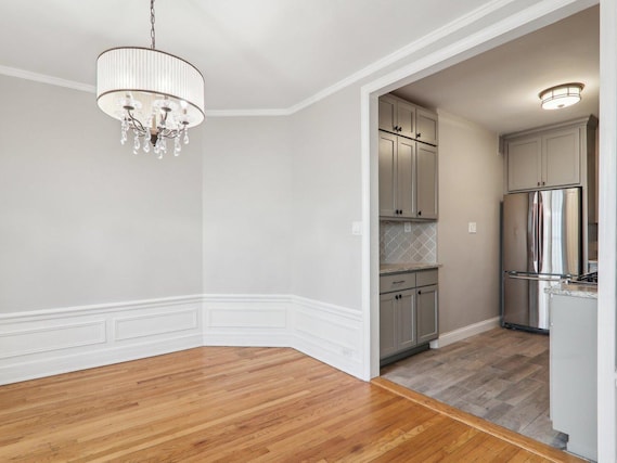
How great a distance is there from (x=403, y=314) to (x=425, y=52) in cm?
229

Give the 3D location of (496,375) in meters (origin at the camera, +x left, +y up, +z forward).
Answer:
(-1.65, -1.27, 3.02)

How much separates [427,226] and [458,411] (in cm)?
209

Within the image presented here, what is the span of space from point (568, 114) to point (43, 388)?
600cm

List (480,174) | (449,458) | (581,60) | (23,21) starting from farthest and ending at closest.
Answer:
(480,174)
(581,60)
(23,21)
(449,458)

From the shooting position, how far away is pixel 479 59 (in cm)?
279

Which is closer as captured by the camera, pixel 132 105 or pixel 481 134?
pixel 132 105

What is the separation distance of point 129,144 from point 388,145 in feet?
8.44

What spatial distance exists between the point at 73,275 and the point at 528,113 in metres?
5.09

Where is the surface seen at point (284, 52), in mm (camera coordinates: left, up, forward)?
(184, 1381, 2664)

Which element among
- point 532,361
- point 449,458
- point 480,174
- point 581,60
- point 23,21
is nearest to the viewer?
point 449,458

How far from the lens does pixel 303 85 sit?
3248mm

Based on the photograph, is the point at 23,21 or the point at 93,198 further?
the point at 93,198

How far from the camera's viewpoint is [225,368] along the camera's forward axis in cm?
323

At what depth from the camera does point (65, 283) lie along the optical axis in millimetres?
3160

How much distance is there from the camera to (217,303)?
153 inches

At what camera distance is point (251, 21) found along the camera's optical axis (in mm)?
2257

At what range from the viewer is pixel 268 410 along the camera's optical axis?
8.08ft

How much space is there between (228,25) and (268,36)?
282 millimetres

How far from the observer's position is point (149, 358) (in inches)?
138

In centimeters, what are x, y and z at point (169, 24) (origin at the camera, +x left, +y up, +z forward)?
(93, 139, 233)

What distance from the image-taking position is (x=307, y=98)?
355 cm

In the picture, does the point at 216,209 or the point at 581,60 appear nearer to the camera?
the point at 581,60
